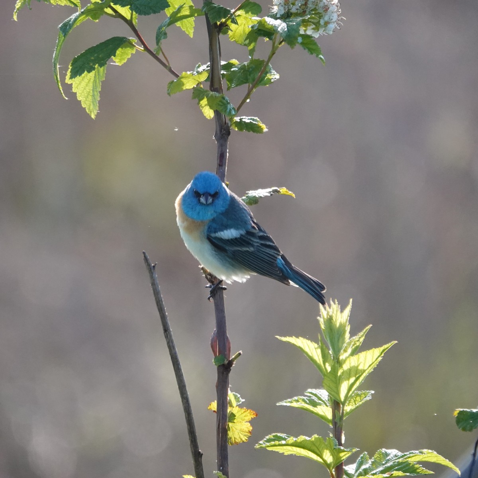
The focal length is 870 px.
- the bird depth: 55.2 cm
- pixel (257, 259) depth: 54.4 cm
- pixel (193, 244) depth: 54.0 cm
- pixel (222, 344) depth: 35.2 cm
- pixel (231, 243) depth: 54.9 cm
